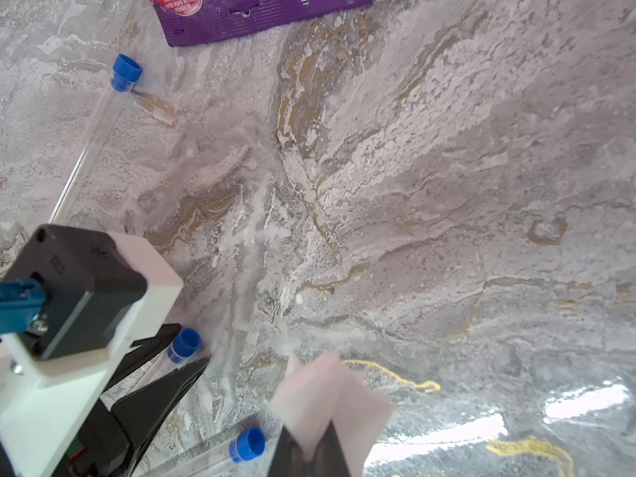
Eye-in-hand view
depth from camera for the spot at pixel (219, 455)
[A] 16.6 cm
[B] 23.3 cm
[C] 11.9 cm
[D] 8.5 cm
Answer: [B]
Distance from camera: which is greater, the spot at pixel (440, 131) or the spot at pixel (258, 95)?
[A] the spot at pixel (440, 131)
[B] the spot at pixel (258, 95)
Answer: [B]
What's the depth of the spot at pixel (213, 290) in this frame?
[A] 46.8 cm
[B] 67.0 cm
[C] 22.9 cm
[D] 32.7 cm
Answer: [C]
Now determine: the spot at pixel (445, 104) or the spot at pixel (337, 425), which is farther from the camera?
[A] the spot at pixel (445, 104)
[B] the spot at pixel (337, 425)
Answer: [A]
How much distance separates the camera from the spot at pixel (614, 70)?
[A] 31.7 cm
[B] 14.6 cm
Answer: [B]
